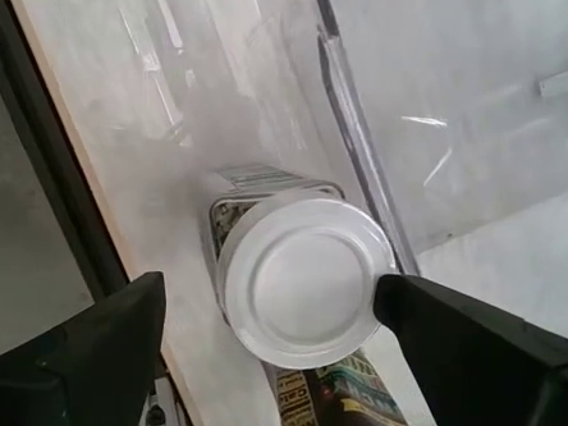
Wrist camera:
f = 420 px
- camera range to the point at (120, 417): 7 cm
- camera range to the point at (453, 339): 8 cm
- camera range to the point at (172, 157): 21 cm
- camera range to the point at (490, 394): 7 cm
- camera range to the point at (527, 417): 7 cm
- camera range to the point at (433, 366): 9 cm
